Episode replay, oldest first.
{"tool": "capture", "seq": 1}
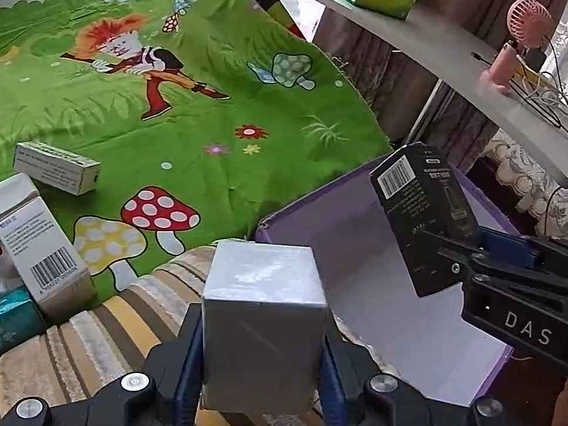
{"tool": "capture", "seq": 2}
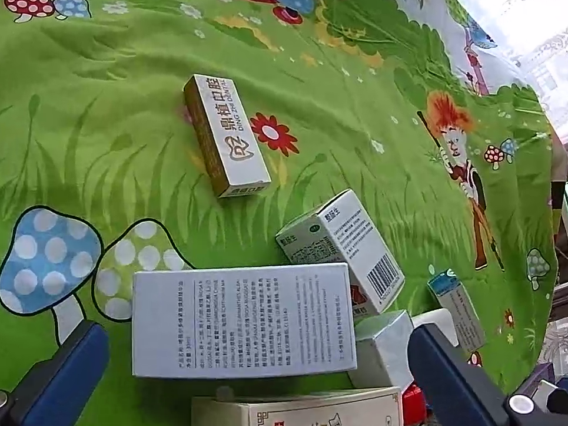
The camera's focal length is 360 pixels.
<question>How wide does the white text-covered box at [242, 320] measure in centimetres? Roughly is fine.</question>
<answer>~4 cm</answer>
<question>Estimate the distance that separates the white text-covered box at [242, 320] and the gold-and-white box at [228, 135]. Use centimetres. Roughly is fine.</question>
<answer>~12 cm</answer>
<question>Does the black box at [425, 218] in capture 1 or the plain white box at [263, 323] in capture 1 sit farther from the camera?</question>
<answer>The black box</answer>
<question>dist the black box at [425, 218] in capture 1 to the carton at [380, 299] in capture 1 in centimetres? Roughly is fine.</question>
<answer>~20 cm</answer>
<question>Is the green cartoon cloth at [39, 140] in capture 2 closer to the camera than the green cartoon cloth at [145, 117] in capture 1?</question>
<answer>Yes</answer>
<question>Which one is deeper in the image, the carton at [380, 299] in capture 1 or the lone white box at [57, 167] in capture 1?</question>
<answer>The carton</answer>
